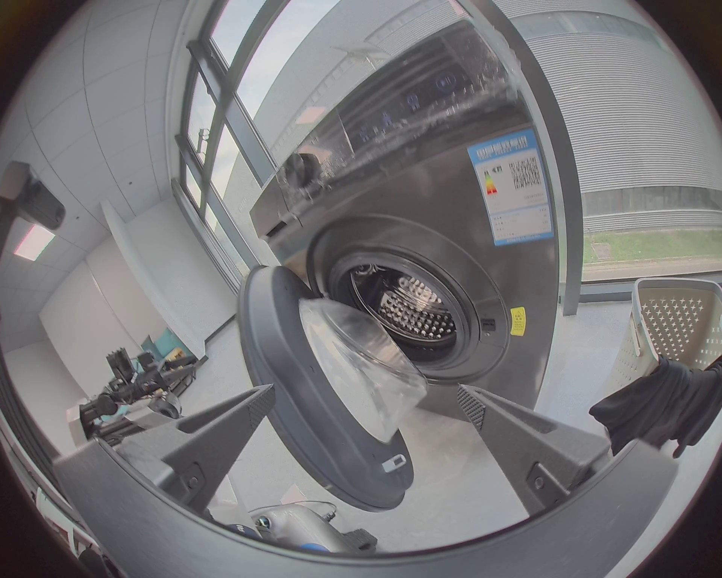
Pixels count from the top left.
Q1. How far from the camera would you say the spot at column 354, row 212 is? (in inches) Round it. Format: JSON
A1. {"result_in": 11}

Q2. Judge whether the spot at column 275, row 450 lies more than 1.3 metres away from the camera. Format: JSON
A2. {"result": false}

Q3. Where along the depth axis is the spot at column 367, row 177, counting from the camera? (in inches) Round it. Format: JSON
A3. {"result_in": 9}

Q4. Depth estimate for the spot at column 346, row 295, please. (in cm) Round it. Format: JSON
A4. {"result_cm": 49}

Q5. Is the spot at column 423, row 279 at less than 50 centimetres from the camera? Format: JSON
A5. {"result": true}

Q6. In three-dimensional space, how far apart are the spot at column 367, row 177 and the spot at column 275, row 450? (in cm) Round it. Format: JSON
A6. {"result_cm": 110}

